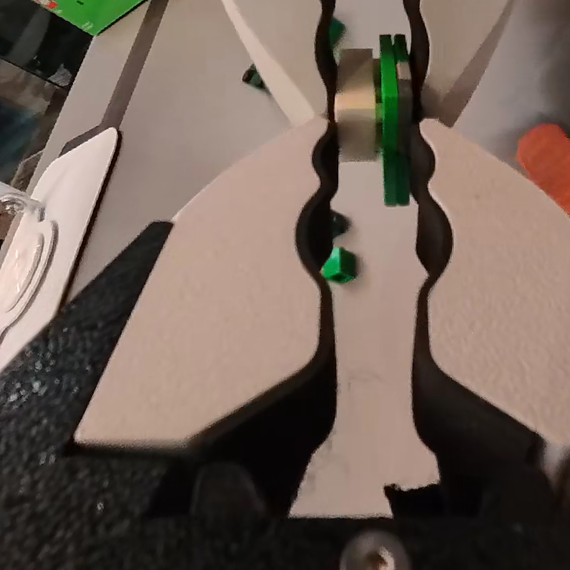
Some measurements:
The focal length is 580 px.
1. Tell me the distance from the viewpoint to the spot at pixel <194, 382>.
7.6 centimeters.
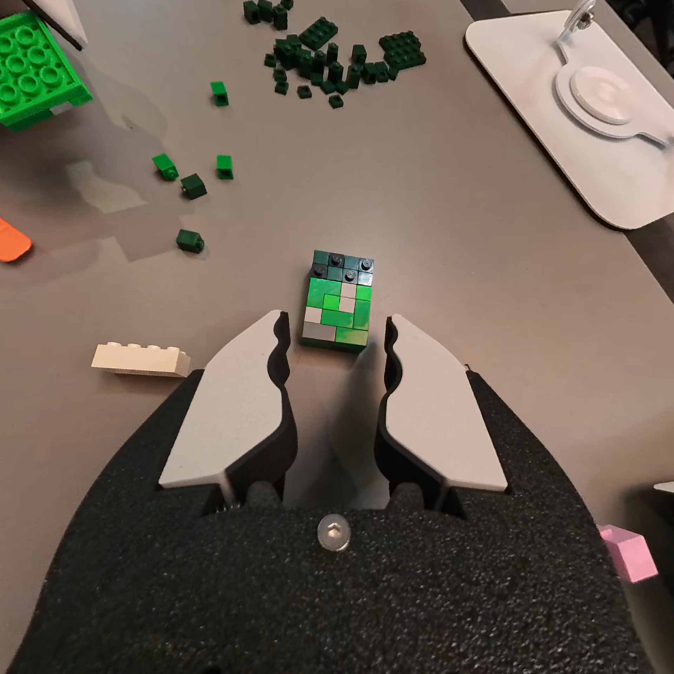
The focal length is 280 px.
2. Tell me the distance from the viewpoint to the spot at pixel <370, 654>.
3.8 centimeters.
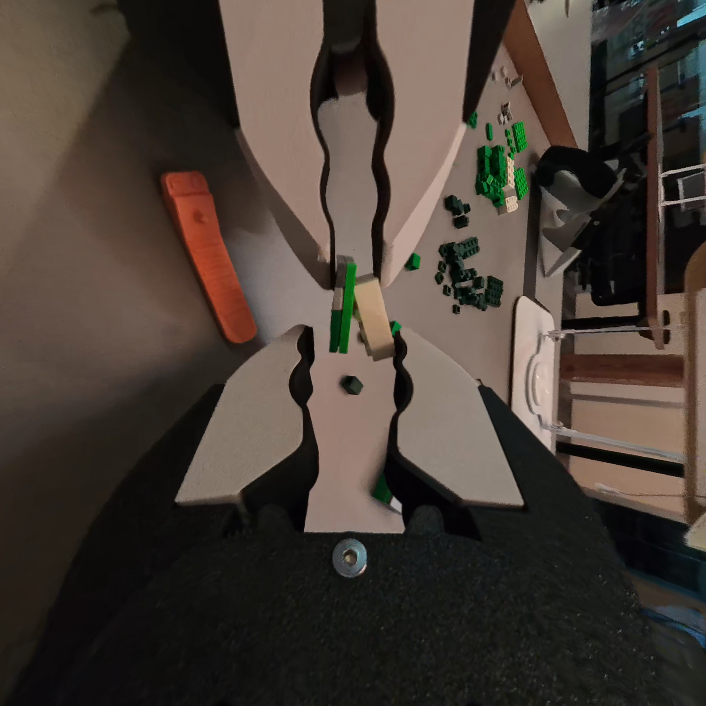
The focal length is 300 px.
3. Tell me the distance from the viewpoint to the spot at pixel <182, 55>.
12.7 centimeters.
